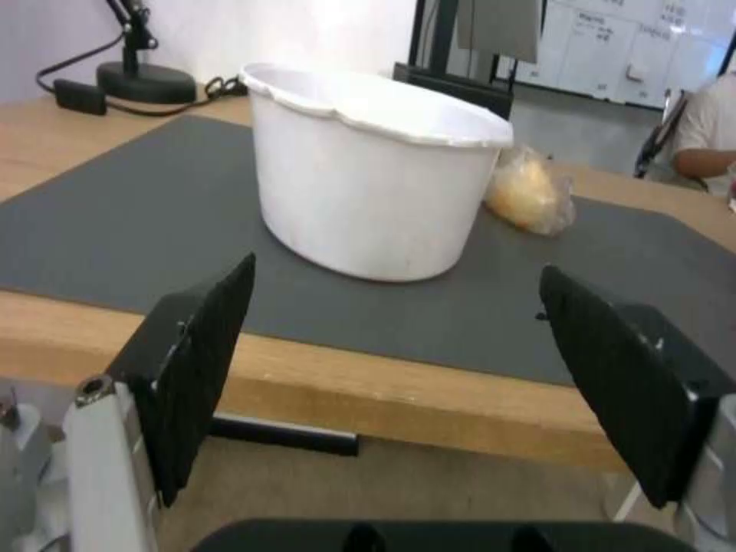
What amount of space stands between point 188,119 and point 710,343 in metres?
0.630

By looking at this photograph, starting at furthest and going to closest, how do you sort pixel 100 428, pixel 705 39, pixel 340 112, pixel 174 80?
pixel 705 39 → pixel 174 80 → pixel 340 112 → pixel 100 428

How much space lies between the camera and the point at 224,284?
10.6 centimetres

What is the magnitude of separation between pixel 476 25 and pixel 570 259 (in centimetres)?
168.9

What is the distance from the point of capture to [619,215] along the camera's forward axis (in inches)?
22.00

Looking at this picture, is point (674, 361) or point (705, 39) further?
point (705, 39)

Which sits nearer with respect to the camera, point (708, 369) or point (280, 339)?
point (708, 369)

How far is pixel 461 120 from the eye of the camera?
0.374 metres

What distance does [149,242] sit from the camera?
27.7 cm

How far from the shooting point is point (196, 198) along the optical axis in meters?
0.343

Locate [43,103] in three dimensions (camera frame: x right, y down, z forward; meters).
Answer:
(-0.419, -0.170, 0.478)

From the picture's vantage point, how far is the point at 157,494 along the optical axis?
0.261ft

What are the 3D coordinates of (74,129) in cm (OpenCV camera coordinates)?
(-34.1, -13.1, 43.0)

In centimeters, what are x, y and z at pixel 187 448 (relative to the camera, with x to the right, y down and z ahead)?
(-4.2, 3.0, 8.8)

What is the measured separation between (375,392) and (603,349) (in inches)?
5.36

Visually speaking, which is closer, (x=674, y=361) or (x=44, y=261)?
(x=674, y=361)

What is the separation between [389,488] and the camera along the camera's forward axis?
42.53 inches

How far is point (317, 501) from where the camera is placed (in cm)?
101.9

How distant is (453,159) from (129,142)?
0.374 meters

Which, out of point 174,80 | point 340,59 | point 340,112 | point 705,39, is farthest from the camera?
point 705,39

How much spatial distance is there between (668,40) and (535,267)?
10.294 ft

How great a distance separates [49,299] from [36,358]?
2.8 cm

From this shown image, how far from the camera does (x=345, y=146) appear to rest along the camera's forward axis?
0.238 m
